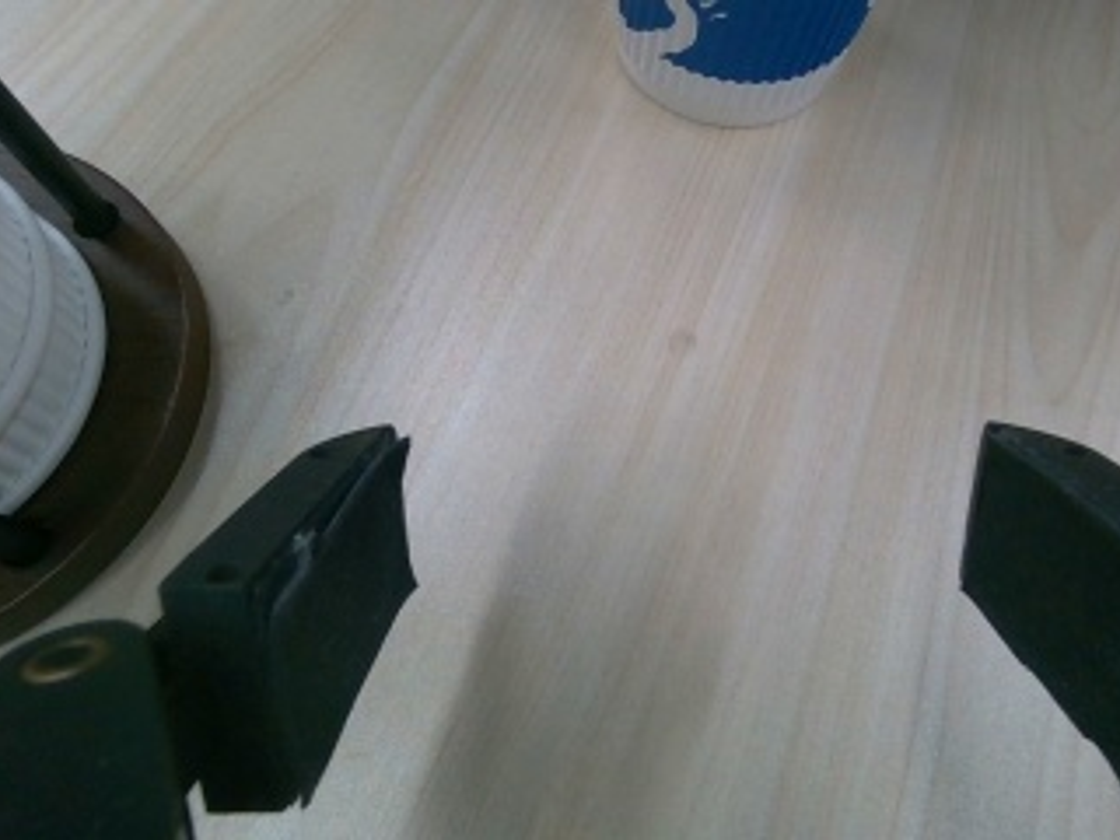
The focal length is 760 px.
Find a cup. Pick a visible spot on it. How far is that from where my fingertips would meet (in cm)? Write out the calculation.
Where the fingertips would meet: pixel (677, 470), depth: about 11.4 cm
Cup: pixel (733, 61), depth: about 16.7 cm
Ahead = object depth - fingertip depth = 16.7 - 11.4 = 5.3 cm
Right of the fingertips: about 1.7 cm
Down from the fingertips: about -8.7 cm
Total distance = sqrt(ahead^2 + right^2 + down^2) = sqrt(5.3^2 + 1.7^2 + (-8.7)^2) = 10.3 cm
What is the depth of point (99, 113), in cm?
17.5
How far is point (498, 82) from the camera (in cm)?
18.7
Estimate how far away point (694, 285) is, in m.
0.169
